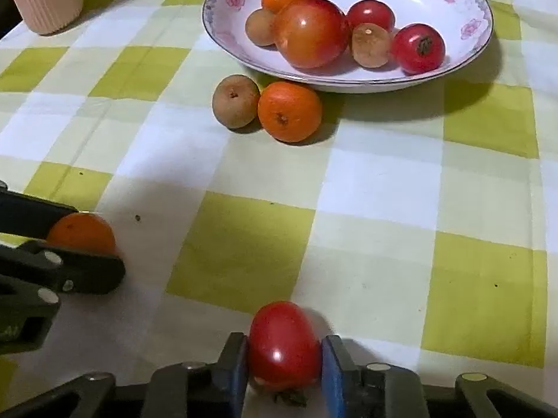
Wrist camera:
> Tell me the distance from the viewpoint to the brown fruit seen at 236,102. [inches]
about 8.7 inches
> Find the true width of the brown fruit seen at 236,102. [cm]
about 2.5 centimeters
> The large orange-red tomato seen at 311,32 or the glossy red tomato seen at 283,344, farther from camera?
the large orange-red tomato
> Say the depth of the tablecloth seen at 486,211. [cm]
about 19.9 centimeters
